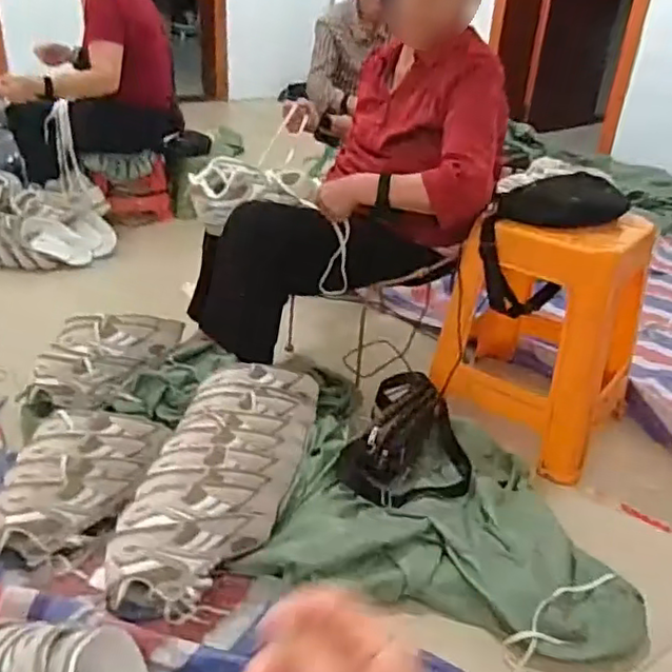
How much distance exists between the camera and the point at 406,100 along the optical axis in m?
1.351

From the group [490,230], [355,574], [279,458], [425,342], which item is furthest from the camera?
[425,342]

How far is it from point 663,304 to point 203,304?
132.4 cm

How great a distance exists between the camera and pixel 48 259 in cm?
196.3

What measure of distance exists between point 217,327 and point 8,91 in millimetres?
1041

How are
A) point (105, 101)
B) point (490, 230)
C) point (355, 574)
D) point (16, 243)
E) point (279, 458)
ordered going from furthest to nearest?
1. point (105, 101)
2. point (16, 243)
3. point (490, 230)
4. point (279, 458)
5. point (355, 574)

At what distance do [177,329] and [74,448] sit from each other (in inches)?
17.14

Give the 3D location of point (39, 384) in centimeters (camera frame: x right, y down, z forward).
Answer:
(-60.4, 10.0, 134.5)

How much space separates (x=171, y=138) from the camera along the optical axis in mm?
2314

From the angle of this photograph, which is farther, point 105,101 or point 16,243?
point 105,101

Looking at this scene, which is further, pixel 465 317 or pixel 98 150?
pixel 98 150

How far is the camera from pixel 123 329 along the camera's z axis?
1.395 m

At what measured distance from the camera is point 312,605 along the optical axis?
311 mm

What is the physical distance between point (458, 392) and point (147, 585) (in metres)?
0.722

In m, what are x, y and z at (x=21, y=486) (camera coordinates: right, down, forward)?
(-0.495, 0.236, 1.039)

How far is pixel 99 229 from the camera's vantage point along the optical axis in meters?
2.038

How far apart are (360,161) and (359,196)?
20.5 centimetres

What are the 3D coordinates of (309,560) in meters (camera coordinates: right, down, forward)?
(-0.041, 0.347, 1.020)

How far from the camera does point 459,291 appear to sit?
52.09 inches

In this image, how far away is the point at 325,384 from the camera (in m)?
1.445

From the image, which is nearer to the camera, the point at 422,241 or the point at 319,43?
the point at 422,241

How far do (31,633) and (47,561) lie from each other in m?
0.284

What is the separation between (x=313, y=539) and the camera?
104.6 cm
